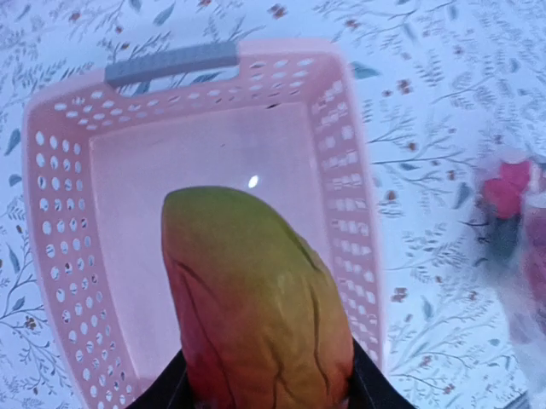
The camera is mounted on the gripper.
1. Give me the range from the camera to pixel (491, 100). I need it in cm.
roughly 26.3 cm
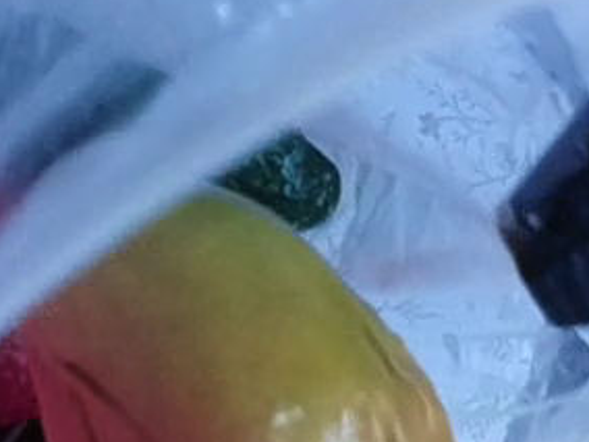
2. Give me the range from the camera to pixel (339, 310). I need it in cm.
roughly 6.9 cm
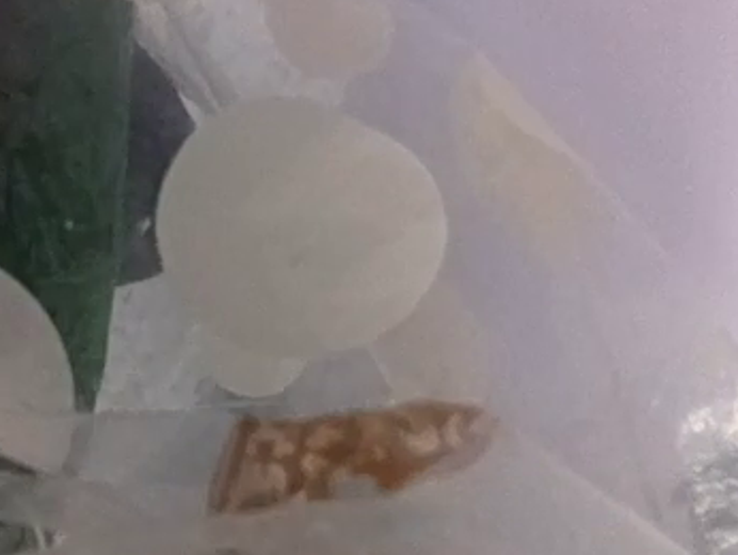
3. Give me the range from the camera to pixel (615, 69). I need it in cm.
roughly 52.8 cm
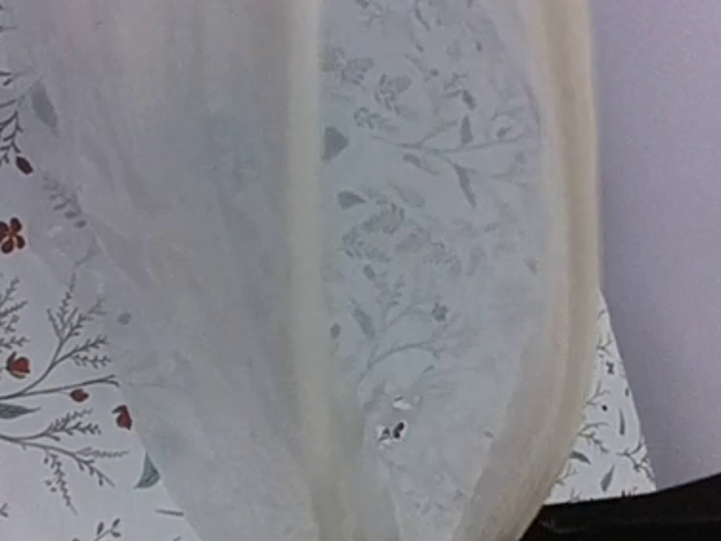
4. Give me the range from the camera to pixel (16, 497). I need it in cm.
roughly 24.2 cm
